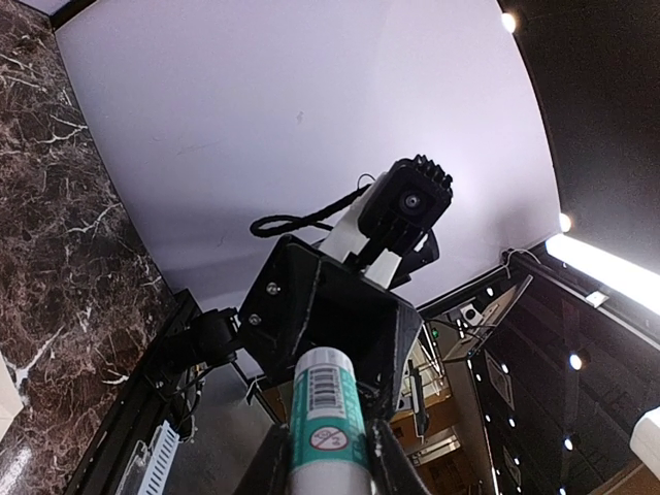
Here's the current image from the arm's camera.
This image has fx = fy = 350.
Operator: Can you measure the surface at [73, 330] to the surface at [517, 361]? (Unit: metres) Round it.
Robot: Approx. 4.96 metres.
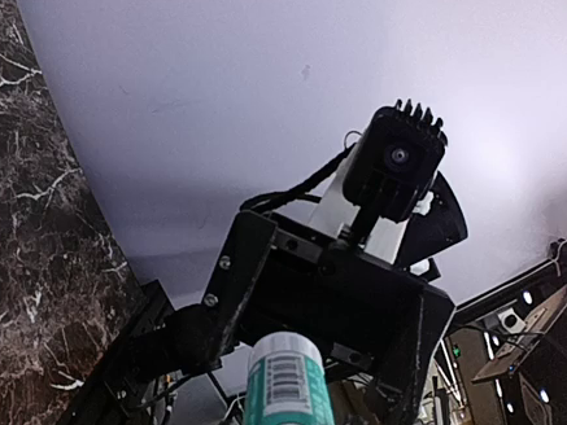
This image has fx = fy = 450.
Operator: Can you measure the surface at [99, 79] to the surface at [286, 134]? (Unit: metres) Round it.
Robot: Approx. 0.34 metres.
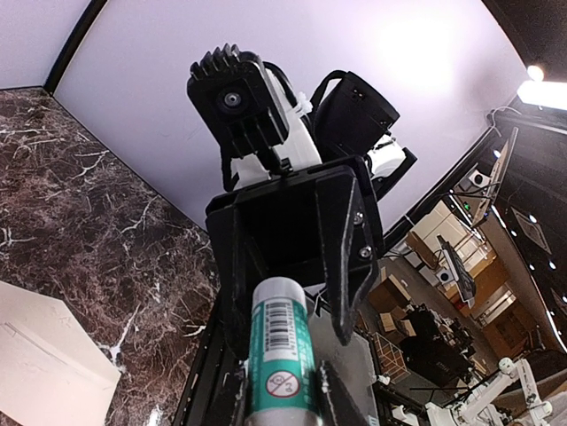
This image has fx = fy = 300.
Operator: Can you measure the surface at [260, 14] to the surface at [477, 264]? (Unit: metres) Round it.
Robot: Approx. 5.22 metres.
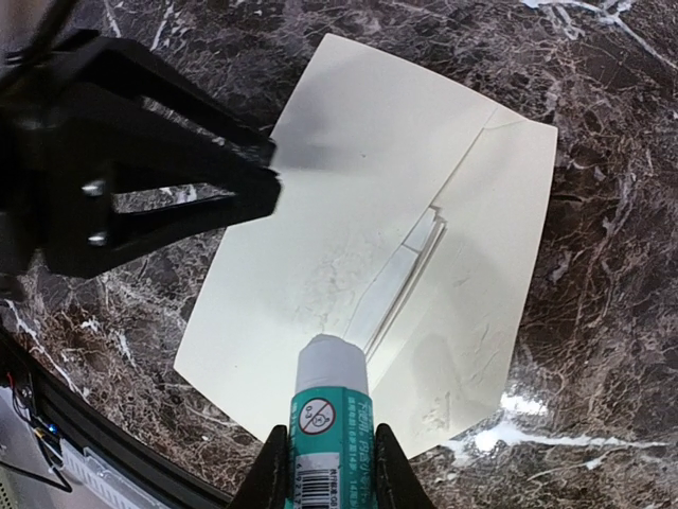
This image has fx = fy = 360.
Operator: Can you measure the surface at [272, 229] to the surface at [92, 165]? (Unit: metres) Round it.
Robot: Approx. 0.11 metres.
